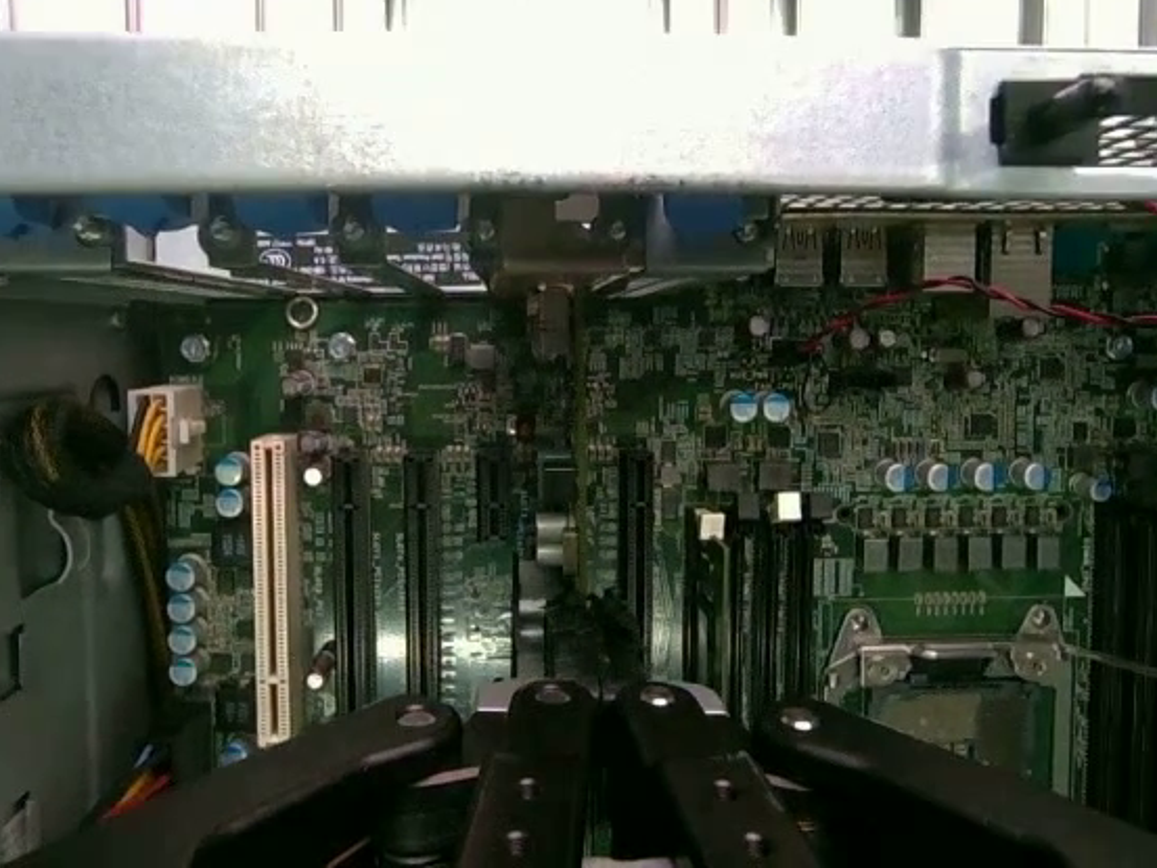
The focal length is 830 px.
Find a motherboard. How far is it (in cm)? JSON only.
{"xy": [762, 490], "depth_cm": 23.5}
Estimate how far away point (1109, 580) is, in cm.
24.5
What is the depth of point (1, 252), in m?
0.126
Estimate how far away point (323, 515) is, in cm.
23.7
